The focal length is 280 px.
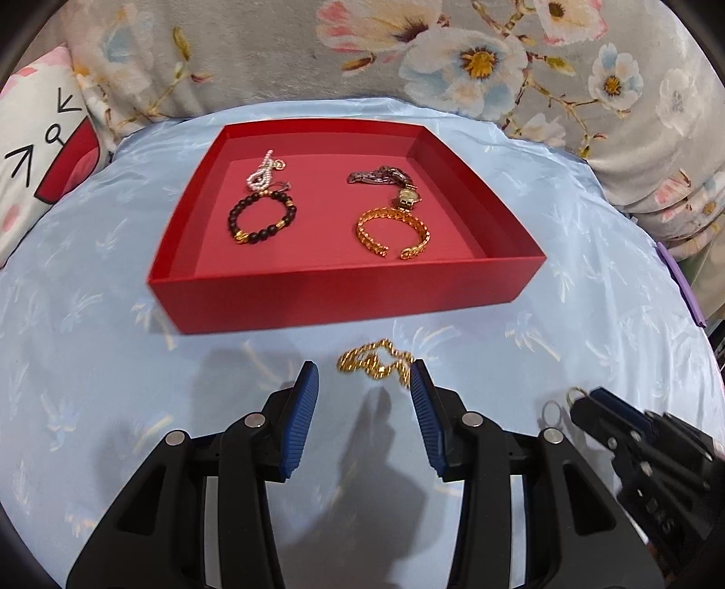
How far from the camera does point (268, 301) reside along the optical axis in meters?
0.13

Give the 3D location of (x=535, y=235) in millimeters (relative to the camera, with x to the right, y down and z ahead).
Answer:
(188, -64, 257)

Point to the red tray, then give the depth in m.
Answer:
(344, 295), 0.144 m

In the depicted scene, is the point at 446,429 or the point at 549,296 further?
the point at 549,296

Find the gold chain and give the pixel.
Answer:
(374, 362)

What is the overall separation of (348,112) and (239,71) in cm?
19.5

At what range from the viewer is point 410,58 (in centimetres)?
31.6

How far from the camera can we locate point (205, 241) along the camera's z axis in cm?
19.1

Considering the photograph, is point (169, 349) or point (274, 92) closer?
point (169, 349)

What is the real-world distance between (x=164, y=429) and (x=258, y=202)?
0.20 m

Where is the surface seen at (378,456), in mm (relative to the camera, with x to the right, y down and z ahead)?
(7, 79, 119)

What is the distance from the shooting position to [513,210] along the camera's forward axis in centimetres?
28.3

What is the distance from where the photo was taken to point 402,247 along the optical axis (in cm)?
21.6

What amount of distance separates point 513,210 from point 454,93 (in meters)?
0.26

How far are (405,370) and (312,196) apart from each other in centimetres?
17.7

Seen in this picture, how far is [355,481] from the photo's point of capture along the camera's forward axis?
110mm

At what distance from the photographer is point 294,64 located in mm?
313

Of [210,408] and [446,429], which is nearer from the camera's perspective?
[446,429]

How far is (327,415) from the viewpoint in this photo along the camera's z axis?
130mm
